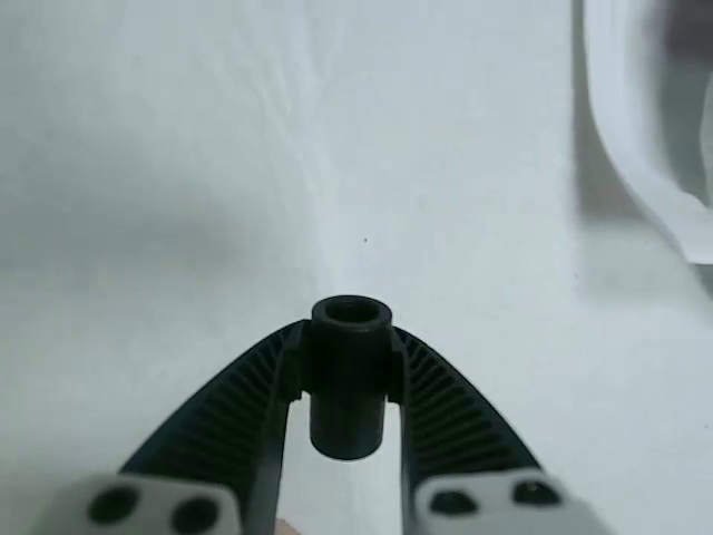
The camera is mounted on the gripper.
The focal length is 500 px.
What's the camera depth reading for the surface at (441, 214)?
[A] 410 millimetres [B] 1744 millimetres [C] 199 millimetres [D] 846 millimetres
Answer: C
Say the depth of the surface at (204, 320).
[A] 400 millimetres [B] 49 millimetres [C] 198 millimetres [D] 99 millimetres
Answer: C
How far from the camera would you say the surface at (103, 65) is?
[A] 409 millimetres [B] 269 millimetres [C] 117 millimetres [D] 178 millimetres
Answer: D
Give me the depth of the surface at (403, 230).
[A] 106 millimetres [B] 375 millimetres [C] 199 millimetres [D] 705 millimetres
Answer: C
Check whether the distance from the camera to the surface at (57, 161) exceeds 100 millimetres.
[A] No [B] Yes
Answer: B
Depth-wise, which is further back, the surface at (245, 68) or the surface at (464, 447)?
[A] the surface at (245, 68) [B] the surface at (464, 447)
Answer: A
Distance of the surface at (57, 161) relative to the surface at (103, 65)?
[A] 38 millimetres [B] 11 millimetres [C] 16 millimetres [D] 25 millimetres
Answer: A
